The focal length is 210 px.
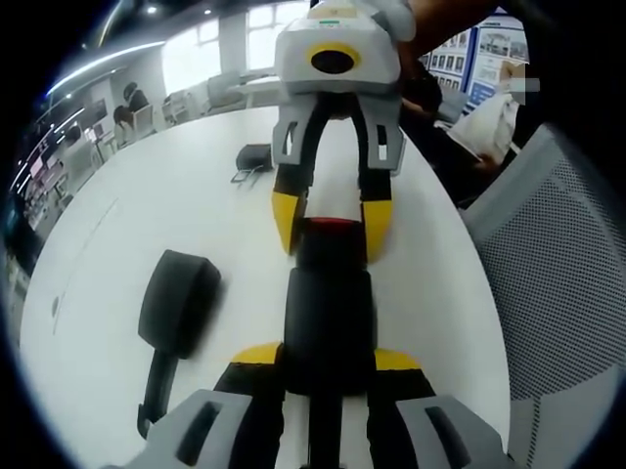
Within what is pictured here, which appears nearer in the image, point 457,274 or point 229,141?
point 457,274

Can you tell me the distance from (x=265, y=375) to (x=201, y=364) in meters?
0.073

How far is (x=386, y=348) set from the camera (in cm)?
12.3

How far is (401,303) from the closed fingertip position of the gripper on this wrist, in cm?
6.6

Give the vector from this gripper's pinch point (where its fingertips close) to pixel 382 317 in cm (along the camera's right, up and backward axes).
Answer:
(4.0, 1.2, -2.2)

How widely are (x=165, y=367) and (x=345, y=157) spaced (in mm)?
320

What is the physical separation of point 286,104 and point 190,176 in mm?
212

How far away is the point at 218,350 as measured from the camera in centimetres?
11.7

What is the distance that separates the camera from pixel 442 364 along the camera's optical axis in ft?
0.369

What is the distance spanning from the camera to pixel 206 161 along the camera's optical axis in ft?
0.915

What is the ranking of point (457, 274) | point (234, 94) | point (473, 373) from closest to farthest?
point (473, 373) < point (457, 274) < point (234, 94)

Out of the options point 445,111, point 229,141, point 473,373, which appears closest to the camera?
point 473,373

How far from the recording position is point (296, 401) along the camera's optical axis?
101 millimetres

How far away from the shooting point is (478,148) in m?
0.562

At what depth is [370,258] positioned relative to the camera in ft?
0.536

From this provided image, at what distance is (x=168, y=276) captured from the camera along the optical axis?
0.387ft

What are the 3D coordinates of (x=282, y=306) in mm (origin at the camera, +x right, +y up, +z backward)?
(-28, -39, -141)

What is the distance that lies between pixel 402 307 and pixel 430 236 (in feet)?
0.285

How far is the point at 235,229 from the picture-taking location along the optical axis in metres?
0.186

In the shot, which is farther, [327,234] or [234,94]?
[234,94]

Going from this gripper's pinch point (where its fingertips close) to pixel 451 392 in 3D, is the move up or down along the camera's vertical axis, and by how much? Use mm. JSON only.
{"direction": "down", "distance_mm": 41}

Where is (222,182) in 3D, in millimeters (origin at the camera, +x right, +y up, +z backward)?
(-129, 91, -237)

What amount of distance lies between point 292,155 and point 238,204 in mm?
97

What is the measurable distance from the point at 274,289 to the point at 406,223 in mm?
142

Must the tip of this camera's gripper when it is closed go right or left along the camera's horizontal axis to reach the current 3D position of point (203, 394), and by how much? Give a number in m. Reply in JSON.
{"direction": "left", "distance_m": 0.048}

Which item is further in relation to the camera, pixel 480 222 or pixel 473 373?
pixel 480 222

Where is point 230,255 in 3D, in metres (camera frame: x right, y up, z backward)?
(-0.079, -0.003, -0.167)
